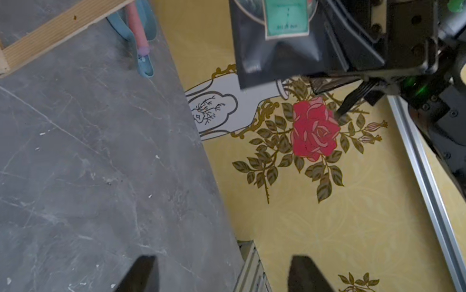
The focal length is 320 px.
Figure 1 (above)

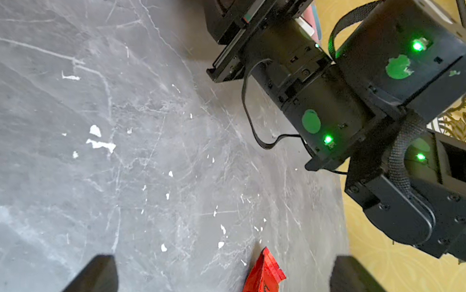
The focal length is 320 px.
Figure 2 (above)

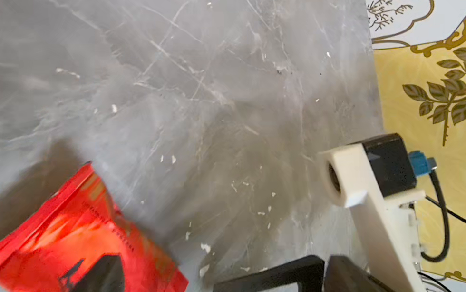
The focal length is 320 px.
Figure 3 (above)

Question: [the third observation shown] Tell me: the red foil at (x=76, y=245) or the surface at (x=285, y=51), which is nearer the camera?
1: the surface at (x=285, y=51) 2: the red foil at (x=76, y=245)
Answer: 2

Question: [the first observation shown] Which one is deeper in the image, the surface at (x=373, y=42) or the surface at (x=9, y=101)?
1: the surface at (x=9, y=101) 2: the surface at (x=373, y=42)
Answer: 1

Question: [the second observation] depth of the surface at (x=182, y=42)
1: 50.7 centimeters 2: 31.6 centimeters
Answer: 2

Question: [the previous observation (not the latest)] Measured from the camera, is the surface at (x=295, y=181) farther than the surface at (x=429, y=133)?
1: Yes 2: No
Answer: 1

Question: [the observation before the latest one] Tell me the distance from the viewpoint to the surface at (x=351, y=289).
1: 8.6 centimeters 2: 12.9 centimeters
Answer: 1

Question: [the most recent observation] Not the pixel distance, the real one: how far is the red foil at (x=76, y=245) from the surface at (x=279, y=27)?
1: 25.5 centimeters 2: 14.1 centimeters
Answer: 1

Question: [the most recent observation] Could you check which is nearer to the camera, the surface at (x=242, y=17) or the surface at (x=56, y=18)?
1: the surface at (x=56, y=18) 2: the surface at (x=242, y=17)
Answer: 1

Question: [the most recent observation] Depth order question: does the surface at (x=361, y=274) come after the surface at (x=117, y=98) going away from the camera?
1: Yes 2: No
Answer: 2

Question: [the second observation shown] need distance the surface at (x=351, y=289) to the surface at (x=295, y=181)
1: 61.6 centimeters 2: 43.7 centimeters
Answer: 2

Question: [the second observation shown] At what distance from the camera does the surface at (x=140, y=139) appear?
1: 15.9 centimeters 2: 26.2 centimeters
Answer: 2

